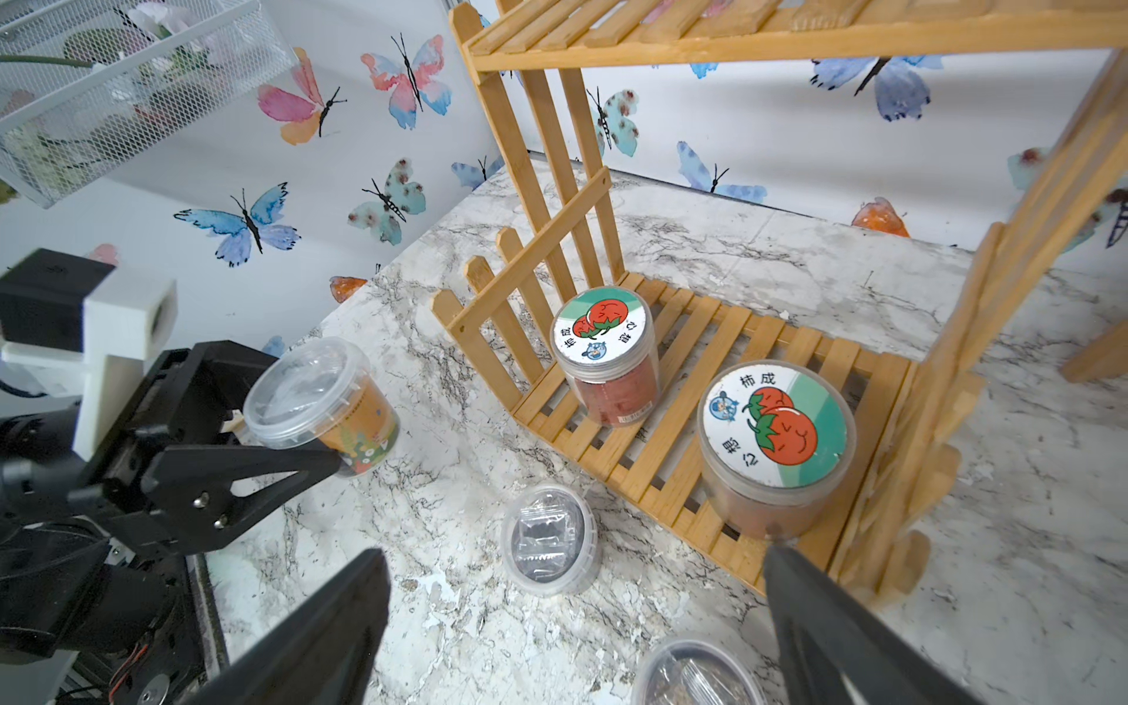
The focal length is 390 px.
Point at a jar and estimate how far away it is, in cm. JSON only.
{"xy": [777, 434], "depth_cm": 22.8}
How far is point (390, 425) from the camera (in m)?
0.25
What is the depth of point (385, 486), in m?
0.42
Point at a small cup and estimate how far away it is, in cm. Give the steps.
Location: (315, 398)
Edges: (287, 352), (349, 474)
Size in pixels = √((349 - 287)² + (474 - 352)²) = 137 px
Real size ≈ 8.1 cm
Depth = focal length × real size / size in pixels = 390 × 8.1 / 137 = 23.1 cm
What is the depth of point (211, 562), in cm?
42.2
